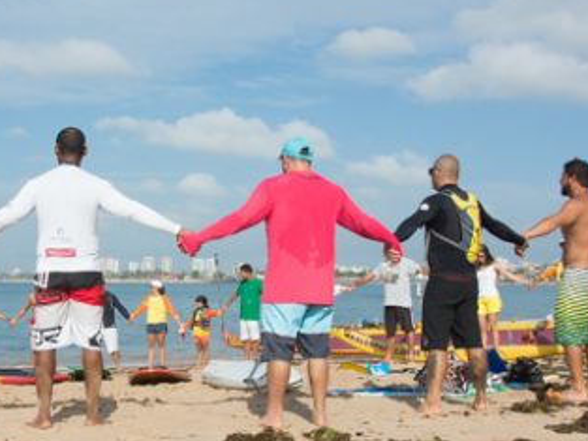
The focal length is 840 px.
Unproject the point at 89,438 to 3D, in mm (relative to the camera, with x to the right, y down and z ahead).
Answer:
(-1554, 1661, 6188)

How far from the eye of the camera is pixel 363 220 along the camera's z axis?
24.3 ft

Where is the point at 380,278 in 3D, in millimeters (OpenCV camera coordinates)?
(1408, 979, 14262)

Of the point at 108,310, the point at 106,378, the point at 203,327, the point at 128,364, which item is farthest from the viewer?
the point at 128,364

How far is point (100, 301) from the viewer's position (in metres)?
6.81

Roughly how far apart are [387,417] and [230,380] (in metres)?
2.73

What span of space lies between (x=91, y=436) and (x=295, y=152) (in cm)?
283

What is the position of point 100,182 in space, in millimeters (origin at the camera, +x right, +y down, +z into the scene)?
(-1598, -315, 6856)

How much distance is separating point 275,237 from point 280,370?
43.1 inches

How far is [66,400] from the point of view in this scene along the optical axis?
8868mm

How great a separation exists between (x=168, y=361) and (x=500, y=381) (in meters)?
15.6

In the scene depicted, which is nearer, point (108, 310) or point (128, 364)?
point (108, 310)

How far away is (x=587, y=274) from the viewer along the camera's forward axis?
28.4ft

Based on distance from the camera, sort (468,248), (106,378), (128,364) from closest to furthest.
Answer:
(468,248) → (106,378) → (128,364)

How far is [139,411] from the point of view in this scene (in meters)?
7.85

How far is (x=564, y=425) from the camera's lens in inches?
278

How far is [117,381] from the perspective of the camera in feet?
37.6

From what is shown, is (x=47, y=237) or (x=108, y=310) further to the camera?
(x=108, y=310)

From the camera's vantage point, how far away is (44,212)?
670cm

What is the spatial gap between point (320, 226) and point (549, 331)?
1165 centimetres

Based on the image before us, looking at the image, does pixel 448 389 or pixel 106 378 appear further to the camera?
pixel 106 378

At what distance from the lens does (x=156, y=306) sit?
702 inches

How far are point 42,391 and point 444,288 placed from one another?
3.75m
